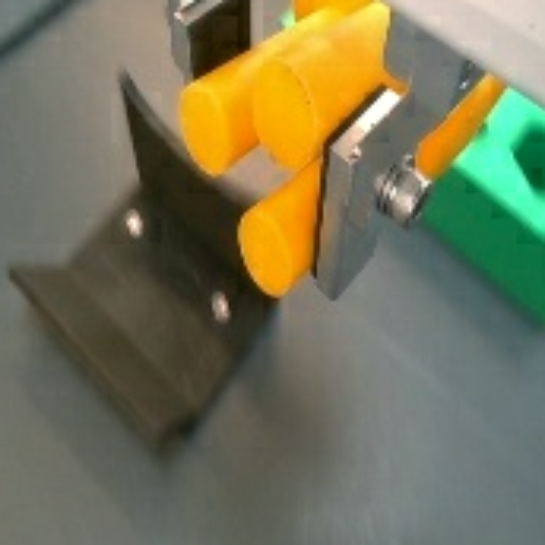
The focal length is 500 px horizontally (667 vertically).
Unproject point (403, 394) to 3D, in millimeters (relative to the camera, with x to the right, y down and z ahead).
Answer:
(78, 54, 294)

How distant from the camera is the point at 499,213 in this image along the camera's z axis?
0.984ft

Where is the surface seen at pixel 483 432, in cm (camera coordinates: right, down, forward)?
(12.1, 6.9, 28.6)

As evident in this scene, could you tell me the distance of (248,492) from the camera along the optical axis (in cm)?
26.6

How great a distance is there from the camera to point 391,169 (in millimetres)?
114

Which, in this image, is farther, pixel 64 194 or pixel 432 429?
pixel 64 194

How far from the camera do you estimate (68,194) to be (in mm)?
344

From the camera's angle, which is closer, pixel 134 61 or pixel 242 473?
pixel 242 473

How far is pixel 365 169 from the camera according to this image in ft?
0.36

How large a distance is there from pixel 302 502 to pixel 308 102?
19.5 centimetres

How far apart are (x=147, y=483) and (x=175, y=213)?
13.3 centimetres

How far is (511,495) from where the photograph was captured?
27.2cm

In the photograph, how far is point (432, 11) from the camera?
0.242 ft

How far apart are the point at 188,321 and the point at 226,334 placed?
0.02 meters

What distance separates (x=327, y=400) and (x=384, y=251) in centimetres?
9.2

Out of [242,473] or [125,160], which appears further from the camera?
[125,160]

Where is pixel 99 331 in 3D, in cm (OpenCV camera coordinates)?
(-9.9, 2.5, 27.9)

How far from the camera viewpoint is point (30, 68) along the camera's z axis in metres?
0.40

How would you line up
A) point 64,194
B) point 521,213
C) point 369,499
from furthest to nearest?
point 64,194 > point 521,213 > point 369,499

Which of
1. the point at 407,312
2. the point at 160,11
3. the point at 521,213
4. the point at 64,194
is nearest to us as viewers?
the point at 521,213

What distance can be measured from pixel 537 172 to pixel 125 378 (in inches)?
11.39

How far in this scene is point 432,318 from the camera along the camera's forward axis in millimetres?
316

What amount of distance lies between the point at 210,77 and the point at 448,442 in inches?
8.77
